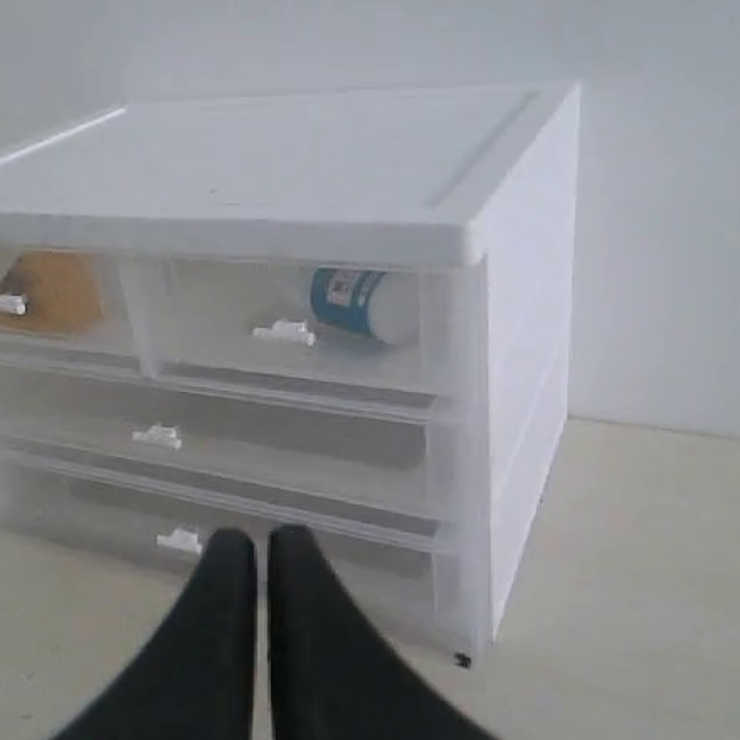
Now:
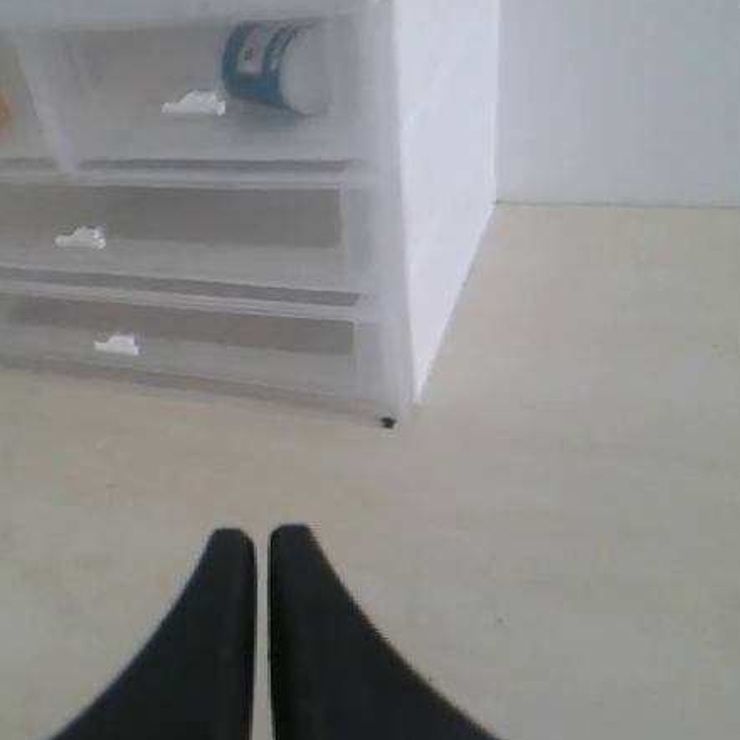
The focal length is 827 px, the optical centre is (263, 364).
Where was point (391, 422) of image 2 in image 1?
[466, 661]
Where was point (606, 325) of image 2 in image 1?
[694, 564]
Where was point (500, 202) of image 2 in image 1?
[572, 417]
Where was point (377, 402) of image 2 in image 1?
[451, 636]
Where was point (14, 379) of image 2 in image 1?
[70, 560]
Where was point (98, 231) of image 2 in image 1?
[174, 430]
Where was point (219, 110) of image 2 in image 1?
[309, 341]
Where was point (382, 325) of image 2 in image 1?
[460, 558]
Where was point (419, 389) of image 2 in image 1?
[497, 623]
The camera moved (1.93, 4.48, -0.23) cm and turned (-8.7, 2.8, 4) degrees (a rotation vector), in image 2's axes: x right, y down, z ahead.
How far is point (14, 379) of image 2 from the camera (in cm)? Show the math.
In image 1: (70, 560)
Lens distortion: small
Corrected for the turn = (70, 560) rotated by (8.7, -2.8, -4) degrees = (42, 447)
Disparity in y = 447 - 379 = 68 px
Pixels from centre = 447 - 364 = 83 px
Depth = (focal length · move down - pixels from centre · move ahead) / disparity = (827 · 4.48 - 83 · (-0.23)) / 68 = (3704.96 - (-19.09)) / 68 = 3724.05 / 68 = 54.8 cm
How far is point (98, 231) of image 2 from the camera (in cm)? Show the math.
In image 1: (174, 430)
Lens distortion: small
Corrected for the turn = (174, 430) rotated by (8.7, -2.8, -4) degrees = (133, 312)
Disparity in y = 312 - 231 = 81 px
Pixels from centre = 312 - 364 = -52 px
Depth = (focal length · move down - pixels from centre · move ahead) / disparity = (827 · 4.48 - (-52) · (-0.23)) / 81 = (3704.96 - 11.96) / 81 = 3693 / 81 = 45.6 cm
